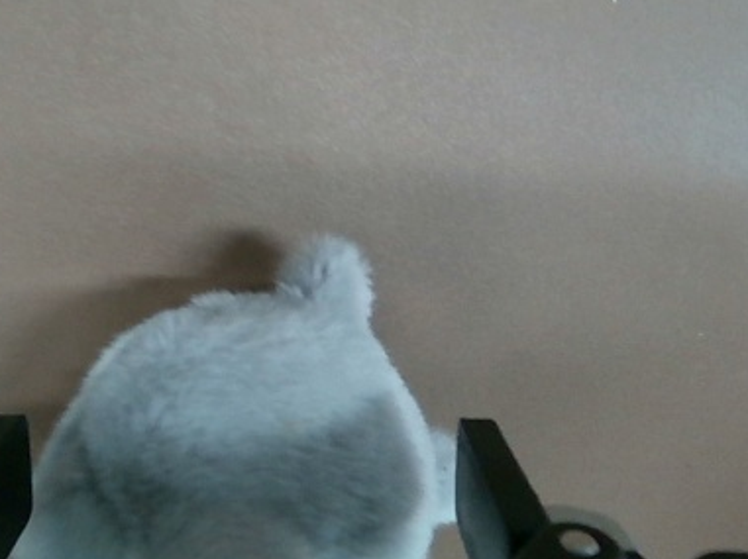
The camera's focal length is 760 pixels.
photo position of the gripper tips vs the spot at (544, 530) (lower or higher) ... higher
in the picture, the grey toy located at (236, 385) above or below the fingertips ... above
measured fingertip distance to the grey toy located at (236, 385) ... 2.6 centimeters
